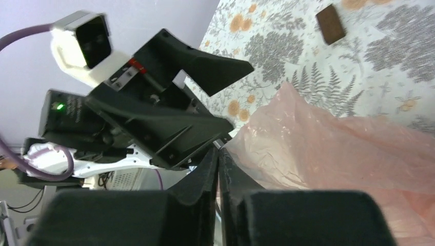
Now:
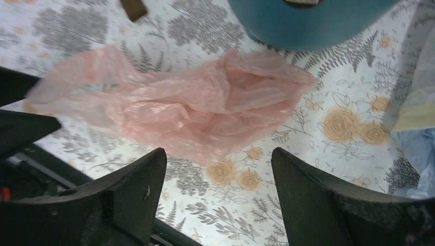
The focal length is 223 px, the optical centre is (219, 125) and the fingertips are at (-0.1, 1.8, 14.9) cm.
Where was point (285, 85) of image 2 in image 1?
out of view
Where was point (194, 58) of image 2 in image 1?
[394, 85]
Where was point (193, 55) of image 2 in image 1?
[393, 82]
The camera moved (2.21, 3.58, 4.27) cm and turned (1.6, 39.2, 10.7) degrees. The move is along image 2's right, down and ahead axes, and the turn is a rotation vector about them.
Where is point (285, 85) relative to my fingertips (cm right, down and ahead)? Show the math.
Same point in image 1: out of view, so can't triangulate
Estimated depth ≈ 23.7 cm
Right of the camera = (x - centre x) × depth / focal length = (285 - 219) × 23.7 / 223 = 7.0 cm
Down from the camera = (y - centre y) × depth / focal length = (85 - 125) × 23.7 / 223 = -4.3 cm
Offset = (right, down, depth) - fingertips = (7.0, -4.3, 23.7) - (-0.1, 1.8, 14.9) = (7.1, -6.1, 8.8) cm
Between the fingers? no
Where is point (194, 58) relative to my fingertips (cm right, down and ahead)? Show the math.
Same point in image 1: (394, 85)
Lens distortion: small
Without the rotation = (394, 85) rotated by (-1.6, -39.2, -10.7) degrees = (208, 87)
Disparity in y = 87 - 58 = 29 px
Pixels from centre = 87 - 125 = -38 px
Depth = (focal length × move down - pixels from centre × move ahead) / disparity = (223 × 3.58 - (-38) × 4.27) / 29 = (798.34 - (-162.26)) / 29 = 960.6 / 29 = 33.1 cm
Right of the camera ≈ -3.8 cm
Down from the camera ≈ -10.1 cm
Offset = (right, down, depth) - fingertips = (-3.8, -10.1, 33.1) - (-0.1, 1.8, 14.9) = (-3.7, -11.9, 18.2) cm
Between the fingers? no
